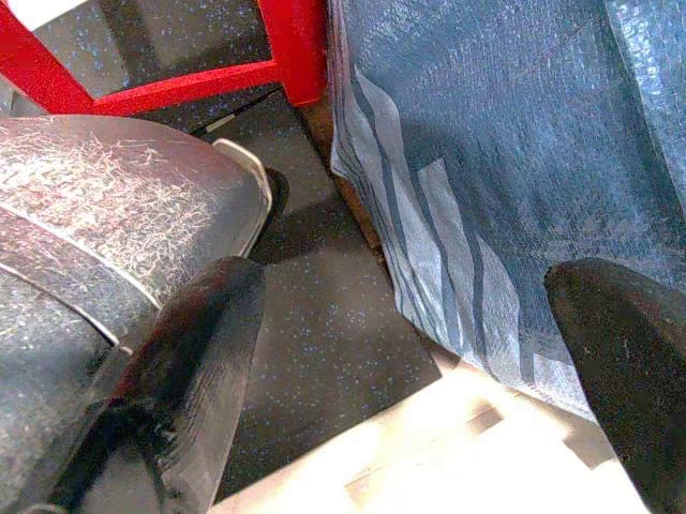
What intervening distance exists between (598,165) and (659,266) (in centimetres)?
3.4

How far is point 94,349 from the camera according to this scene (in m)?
0.086

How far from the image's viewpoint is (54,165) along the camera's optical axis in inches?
4.25

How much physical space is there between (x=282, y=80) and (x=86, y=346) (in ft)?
1.621

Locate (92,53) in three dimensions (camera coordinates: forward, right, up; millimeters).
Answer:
(564, -331, 262)

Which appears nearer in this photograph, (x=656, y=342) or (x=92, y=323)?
(x=656, y=342)

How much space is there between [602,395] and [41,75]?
50.0 centimetres

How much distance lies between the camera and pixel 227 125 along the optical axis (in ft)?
1.892

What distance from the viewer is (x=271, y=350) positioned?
24.42 inches

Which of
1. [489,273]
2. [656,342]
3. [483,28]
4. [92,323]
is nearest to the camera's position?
[656,342]

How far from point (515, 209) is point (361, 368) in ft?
1.573

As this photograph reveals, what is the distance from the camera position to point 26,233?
9.0 centimetres

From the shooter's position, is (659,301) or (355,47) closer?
(659,301)

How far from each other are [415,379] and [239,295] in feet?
1.893

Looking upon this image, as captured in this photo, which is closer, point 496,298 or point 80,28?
point 496,298

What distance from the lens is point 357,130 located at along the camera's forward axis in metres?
0.306

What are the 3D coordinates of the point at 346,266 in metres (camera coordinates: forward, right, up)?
(0.604, 0.003, -0.019)

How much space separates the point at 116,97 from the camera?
0.492m

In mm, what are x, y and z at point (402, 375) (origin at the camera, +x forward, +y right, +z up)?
(618, 83, -175)

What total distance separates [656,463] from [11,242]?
123 mm

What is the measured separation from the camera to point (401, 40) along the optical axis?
0.204m

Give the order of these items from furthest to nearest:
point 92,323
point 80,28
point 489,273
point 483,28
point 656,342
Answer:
point 80,28 > point 489,273 > point 483,28 > point 92,323 > point 656,342

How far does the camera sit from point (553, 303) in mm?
100
